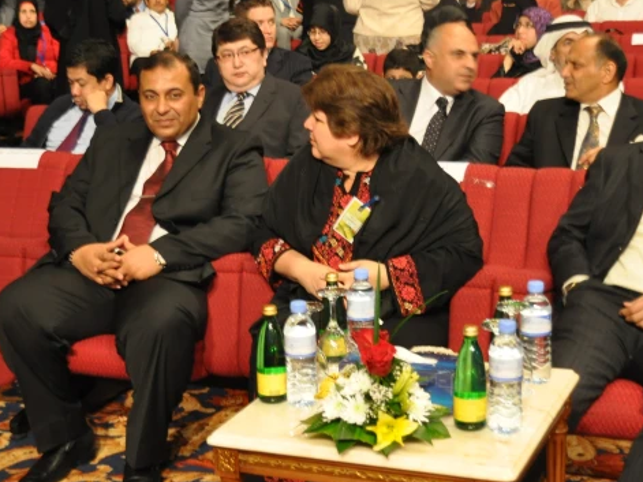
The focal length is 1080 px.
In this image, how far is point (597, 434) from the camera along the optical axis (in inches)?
110

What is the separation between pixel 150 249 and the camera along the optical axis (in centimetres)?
330

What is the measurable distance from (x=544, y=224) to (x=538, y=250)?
8 cm

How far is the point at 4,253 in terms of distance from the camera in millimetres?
3537

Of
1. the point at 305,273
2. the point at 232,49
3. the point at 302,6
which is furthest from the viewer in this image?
the point at 302,6

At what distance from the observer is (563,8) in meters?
9.18

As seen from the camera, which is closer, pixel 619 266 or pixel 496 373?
pixel 496 373

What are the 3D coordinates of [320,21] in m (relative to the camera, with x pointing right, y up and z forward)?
(-0.01, 1.36, 6.74)

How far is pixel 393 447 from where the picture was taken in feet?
6.67

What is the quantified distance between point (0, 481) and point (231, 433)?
1389 mm

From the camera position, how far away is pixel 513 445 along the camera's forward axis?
2.05 m

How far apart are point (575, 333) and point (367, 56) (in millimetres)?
3760

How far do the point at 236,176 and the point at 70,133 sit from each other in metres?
1.41

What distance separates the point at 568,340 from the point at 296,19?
5.68m

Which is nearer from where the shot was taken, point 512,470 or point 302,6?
point 512,470

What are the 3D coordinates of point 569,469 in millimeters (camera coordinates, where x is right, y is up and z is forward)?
(732, -672, 3202)

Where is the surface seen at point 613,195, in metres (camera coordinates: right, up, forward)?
(0.83, 0.13, 3.10)

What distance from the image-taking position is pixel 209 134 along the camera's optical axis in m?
3.56

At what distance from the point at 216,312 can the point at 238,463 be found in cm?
121

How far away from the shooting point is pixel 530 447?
2.06 meters

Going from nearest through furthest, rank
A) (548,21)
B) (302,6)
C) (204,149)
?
1. (204,149)
2. (548,21)
3. (302,6)

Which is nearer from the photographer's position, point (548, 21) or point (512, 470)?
point (512, 470)

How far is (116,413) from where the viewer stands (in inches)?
147
